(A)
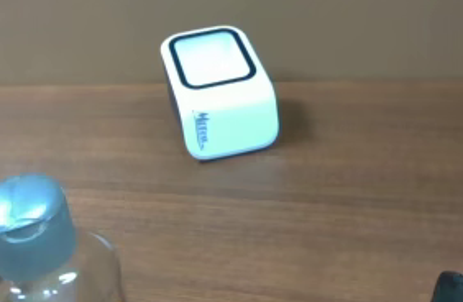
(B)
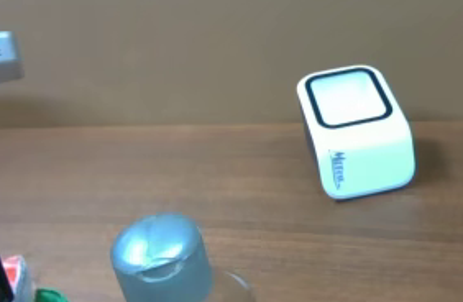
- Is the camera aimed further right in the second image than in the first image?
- no
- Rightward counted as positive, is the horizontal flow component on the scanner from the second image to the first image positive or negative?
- negative
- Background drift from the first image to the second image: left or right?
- right
